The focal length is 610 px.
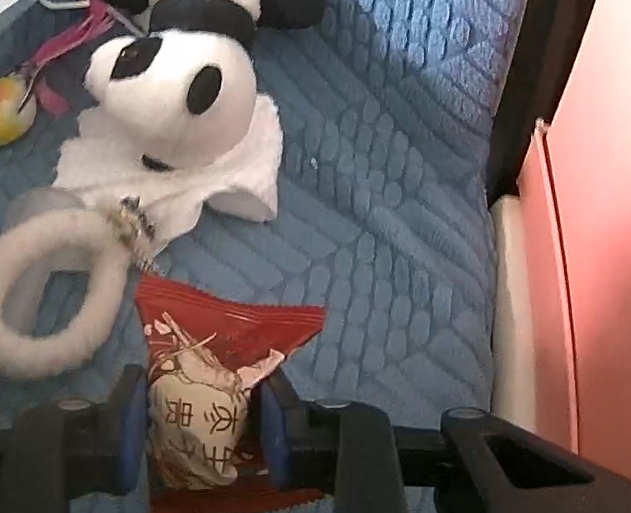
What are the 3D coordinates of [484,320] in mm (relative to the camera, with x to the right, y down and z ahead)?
(66, 25, 232)

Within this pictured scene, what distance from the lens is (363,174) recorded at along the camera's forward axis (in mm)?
263

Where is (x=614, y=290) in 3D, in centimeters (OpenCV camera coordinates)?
(9.4, 1.1, 17.4)

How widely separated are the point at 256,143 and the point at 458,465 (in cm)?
18.3

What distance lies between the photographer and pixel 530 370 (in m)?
0.222

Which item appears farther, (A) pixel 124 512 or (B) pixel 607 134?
(B) pixel 607 134

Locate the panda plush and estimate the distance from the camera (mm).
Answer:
(187, 52), 202 mm

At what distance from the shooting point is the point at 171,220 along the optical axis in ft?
0.746

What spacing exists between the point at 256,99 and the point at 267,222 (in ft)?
0.172

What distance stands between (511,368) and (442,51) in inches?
5.16

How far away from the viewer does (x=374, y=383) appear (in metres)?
0.209

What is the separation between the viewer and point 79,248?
202 millimetres

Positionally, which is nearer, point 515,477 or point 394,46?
point 515,477

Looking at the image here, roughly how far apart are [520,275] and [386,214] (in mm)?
64

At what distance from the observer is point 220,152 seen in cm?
22.9

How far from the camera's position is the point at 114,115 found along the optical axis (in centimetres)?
21.0

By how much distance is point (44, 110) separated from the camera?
0.912 ft

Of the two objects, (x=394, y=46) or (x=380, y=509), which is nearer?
(x=380, y=509)

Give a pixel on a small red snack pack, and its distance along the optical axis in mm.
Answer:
(200,380), 132 mm
